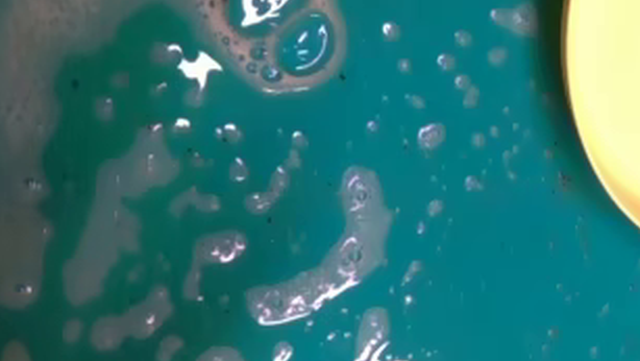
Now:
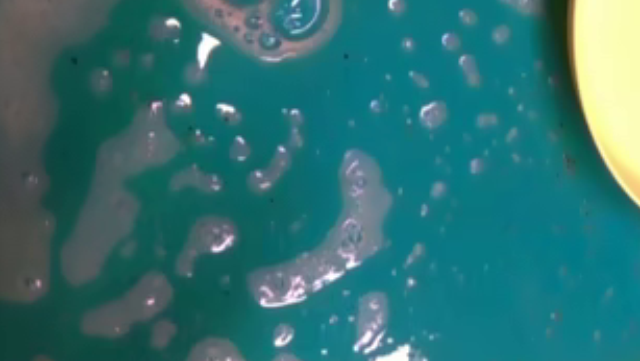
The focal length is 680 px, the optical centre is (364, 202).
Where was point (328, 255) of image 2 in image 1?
[327, 274]
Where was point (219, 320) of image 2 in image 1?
[219, 338]
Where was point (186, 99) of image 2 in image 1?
[186, 122]
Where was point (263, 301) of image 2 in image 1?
[262, 319]
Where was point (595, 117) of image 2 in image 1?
[589, 136]
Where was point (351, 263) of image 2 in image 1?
[350, 282]
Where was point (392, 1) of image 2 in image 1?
[388, 26]
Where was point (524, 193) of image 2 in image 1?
[520, 210]
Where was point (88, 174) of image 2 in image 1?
[89, 195]
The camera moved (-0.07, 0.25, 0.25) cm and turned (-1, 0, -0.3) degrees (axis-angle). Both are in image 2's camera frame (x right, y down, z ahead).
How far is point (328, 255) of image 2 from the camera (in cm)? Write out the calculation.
Same point in image 1: (327, 274)
Lens distortion: small
Without the rotation = (327, 274) rotated by (1, 0, 0.3) degrees = (327, 262)
Shift in y = 262 - 255 = 7 px, too small to triangulate
Depth: about 23.8 cm
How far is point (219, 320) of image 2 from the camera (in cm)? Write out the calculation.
Same point in image 1: (219, 338)
Lens distortion: small
Without the rotation = (219, 338) rotated by (1, 0, 0.3) degrees = (219, 325)
Shift in y = 325 - 320 = 5 px, too small to triangulate
Depth: about 23.3 cm
